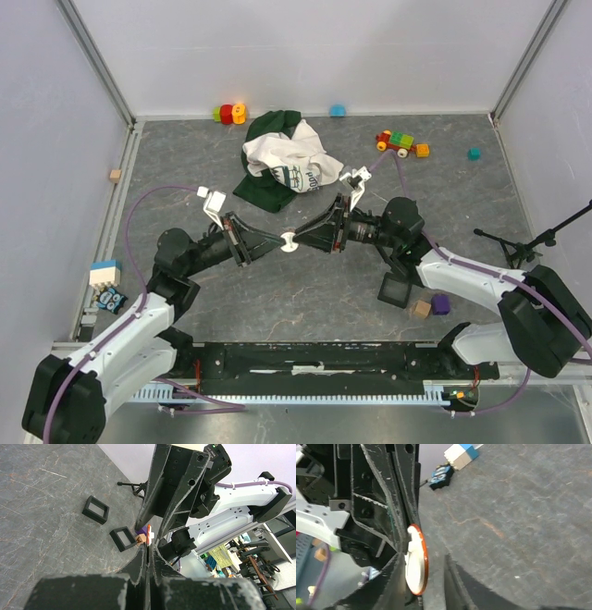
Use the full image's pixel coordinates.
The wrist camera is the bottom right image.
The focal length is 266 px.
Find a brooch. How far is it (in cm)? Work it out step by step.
Position in the image: (417, 561)
Edges: (415, 523), (417, 595)
Size in the image = sqrt((417 - 415)^2 + (595 - 523)^2) = 72 px
Actual size ≈ 4.4 cm
Distance from the camera = focal length * actual size / size in the image = 266 * 4.4 / 72 = 16.3 cm
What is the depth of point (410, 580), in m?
0.164
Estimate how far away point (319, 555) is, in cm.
75.8
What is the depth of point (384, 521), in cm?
20.0
